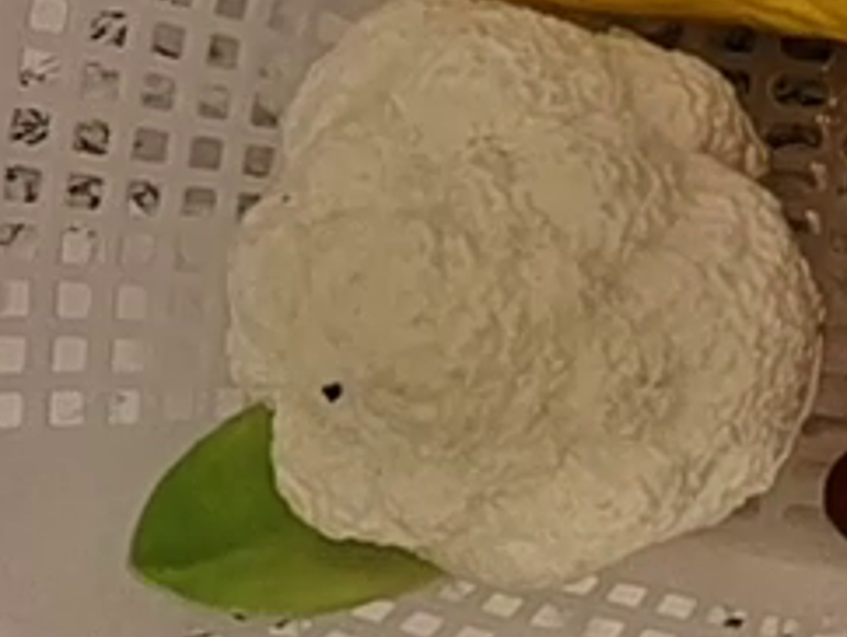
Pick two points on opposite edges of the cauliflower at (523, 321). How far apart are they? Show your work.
True size ≈ 9.7 cm
Edge pixels: (458, 575), (598, 33)
Apparent size = √((598 - 458)² + (575 - 33)²) = 560 px
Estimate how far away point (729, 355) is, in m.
0.18
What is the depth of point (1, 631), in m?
0.18
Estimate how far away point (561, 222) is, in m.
0.18
